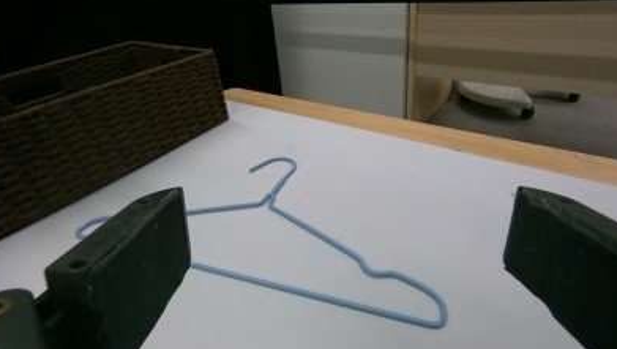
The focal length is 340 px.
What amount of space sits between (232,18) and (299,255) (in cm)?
148.2

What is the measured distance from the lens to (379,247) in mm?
317

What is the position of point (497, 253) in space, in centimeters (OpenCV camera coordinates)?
(16.5, 6.9, 29.3)

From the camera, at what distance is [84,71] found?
0.638 meters

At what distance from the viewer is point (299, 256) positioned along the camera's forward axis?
0.321 meters

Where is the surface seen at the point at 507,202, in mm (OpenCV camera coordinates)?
(203, 29, 345)

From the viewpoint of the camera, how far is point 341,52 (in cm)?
162.8

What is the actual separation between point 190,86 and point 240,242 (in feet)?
0.977

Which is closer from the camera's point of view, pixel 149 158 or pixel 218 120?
pixel 149 158

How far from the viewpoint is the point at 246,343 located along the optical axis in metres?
0.254

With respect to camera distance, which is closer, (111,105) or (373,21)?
(111,105)

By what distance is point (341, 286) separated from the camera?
0.939 ft

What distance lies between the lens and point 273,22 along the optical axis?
1.779 m

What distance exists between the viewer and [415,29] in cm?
137.8

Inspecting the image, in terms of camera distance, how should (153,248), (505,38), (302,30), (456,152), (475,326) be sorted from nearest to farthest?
(153,248) < (475,326) < (456,152) < (505,38) < (302,30)

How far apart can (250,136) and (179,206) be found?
46.6cm

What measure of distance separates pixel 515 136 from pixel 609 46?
0.549 m
